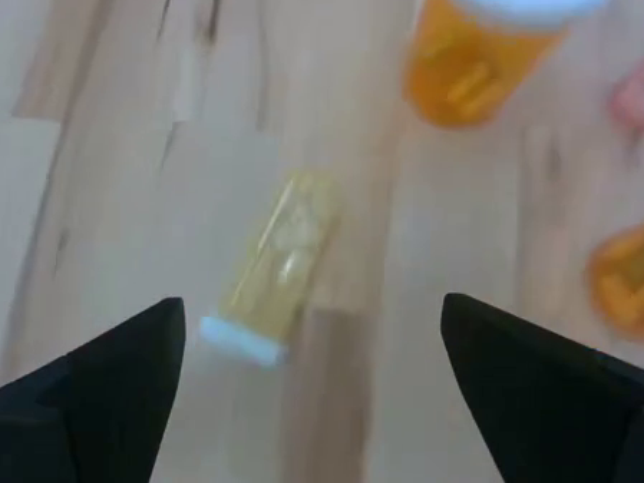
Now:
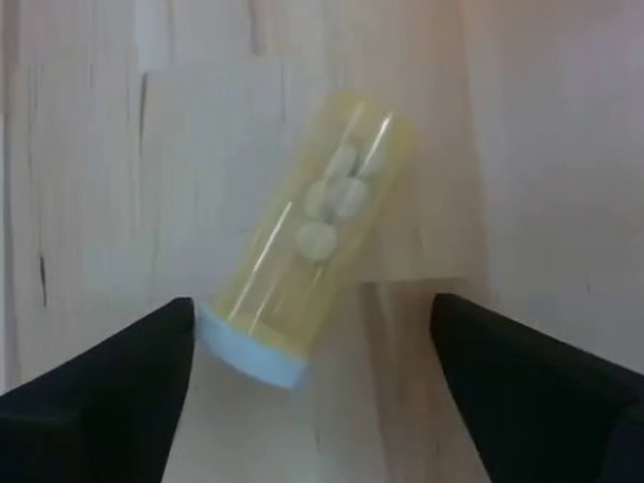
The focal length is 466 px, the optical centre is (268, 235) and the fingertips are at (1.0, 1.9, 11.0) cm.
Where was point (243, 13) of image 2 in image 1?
[256, 99]
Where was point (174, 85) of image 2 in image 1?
[196, 136]
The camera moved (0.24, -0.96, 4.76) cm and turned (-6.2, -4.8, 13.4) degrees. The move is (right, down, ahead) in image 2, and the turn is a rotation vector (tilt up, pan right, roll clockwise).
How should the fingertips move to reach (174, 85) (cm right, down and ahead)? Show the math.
In image 1: (196, 136)
Lens distortion: small
Without the rotation = (196, 136) rotated by (6.2, 4.8, -13.4) degrees = (207, 99)
Shift in x = 207 − 174 = 33 px
Pixels from centre = 207 − 268 = -61 px
Depth = (focal length × move right − pixels from centre × move ahead) ÷ shift = (466 × 0.24 − (-61) × 4.76) ÷ 33 = (111.84 − (-290.36)) ÷ 33 = 402.2 ÷ 33 = 12.2 cm
Right of the camera = (x − centre x) × depth ÷ focal length = (174 − 268) × 12.2 ÷ 466 = -2.5 cm
Down from the camera = (y − centre y) × depth ÷ focal length = (85 − 235) × 12.2 ÷ 466 = -3.9 cm
Offset = (right, down, depth) − fingertips = (-2.5, -3.9, 12.2) − (1.0, 1.9, 11.0) = (-3.5, -5.8, 1.2) cm
Between the fingers? no
